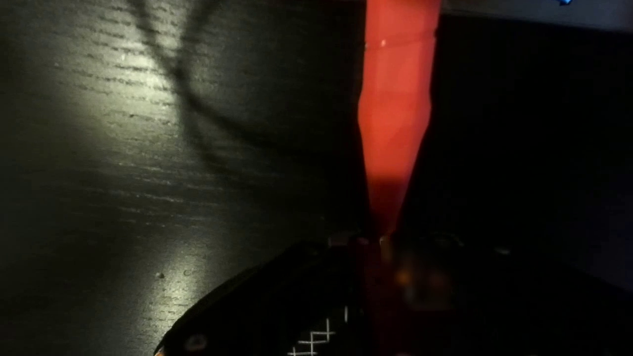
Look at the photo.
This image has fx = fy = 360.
<question>How far does point (22, 55) sit from the red handle near (395, 109) (inches)?</question>
<answer>5.9 inches</answer>
<question>Estimate how far point (85, 252) lies from point (289, 34) in the physical scene. [inches]</question>
<answer>5.8 inches</answer>
<question>How far off is point (197, 103) from point (216, 216) (inches)?</question>
<answer>2.2 inches</answer>
<question>How far does the red handle near (395, 109) lie from the point of view of this shot (inches)?</question>
<answer>5.2 inches</answer>
<question>Does point (85, 252) lie beyond 5 inches of the camera?</question>
<answer>Yes</answer>
<question>Which one's nearer, point (289, 34) or point (170, 216)?</question>
<answer>Point (289, 34)</answer>
<question>What's the distance to point (216, 216) from the camera position (inches)?</question>
<answer>6.9 inches</answer>
<question>How far away does point (22, 55) sit from the point where this was shot (inches)?</question>
<answer>5.8 inches</answer>
